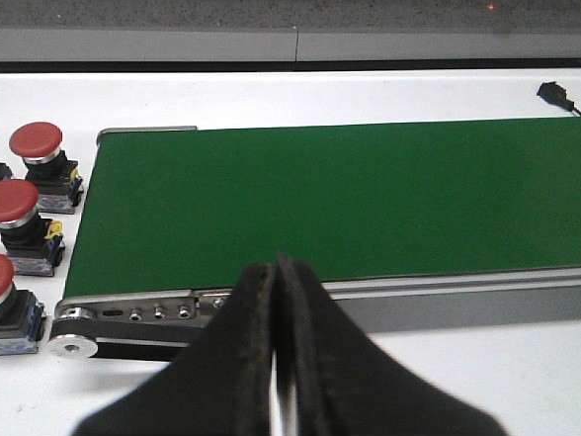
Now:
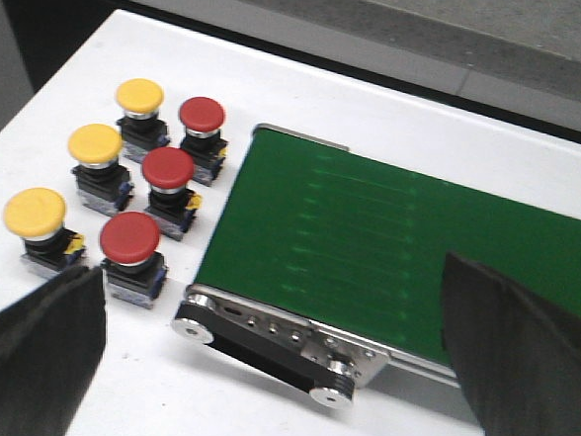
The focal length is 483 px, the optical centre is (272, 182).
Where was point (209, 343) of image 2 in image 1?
[97, 353]
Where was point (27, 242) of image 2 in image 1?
out of view
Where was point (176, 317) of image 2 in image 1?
[50, 338]
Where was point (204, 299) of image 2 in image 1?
[77, 311]
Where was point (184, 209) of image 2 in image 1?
[44, 239]
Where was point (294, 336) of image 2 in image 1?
[182, 311]
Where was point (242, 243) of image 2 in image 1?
[107, 245]
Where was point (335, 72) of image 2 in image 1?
[179, 72]
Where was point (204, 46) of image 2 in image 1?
[37, 84]
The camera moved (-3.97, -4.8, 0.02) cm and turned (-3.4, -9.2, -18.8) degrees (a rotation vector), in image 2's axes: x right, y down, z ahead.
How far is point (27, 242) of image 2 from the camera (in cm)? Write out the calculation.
Same point in image 1: out of view, so can't triangulate
Estimated depth ≈ 32.6 cm
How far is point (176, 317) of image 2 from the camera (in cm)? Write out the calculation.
Same point in image 1: (50, 338)
Lens distortion: small
Without the rotation = (50, 338) rotated by (3.4, 9.2, 18.8) degrees = (109, 237)
Disparity in y = 237 - 317 = -80 px
Pixels from centre = 237 - 182 = 55 px
Depth = (focal length × move down - pixels from centre × move ahead) / disparity = (483 × (-4.8) - 55 × 0.02) / (-80) = (-2318.4 - 1.1) / (-80) = -2319.5 / (-80) = 29.0 cm
